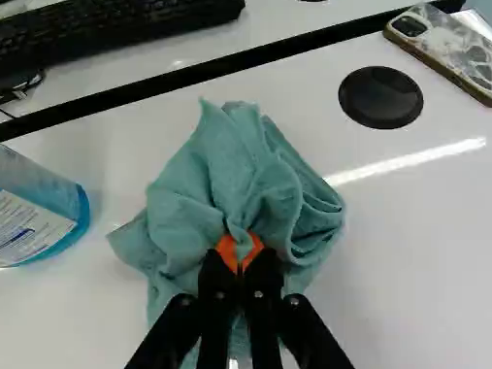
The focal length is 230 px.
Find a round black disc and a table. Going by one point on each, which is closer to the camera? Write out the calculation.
Round black disc: pixel (380, 97), depth ≈ 25.9 cm
Table: pixel (442, 223), depth ≈ 20.8 cm
Compare the depths: 20.8 < 25.9
Answer: table
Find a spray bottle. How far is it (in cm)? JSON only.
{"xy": [10, 208], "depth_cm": 16.3}
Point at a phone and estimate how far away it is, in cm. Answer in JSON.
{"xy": [462, 51], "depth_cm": 26.1}
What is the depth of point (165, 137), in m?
0.270
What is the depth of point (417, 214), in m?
0.213
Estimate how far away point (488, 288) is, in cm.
18.6
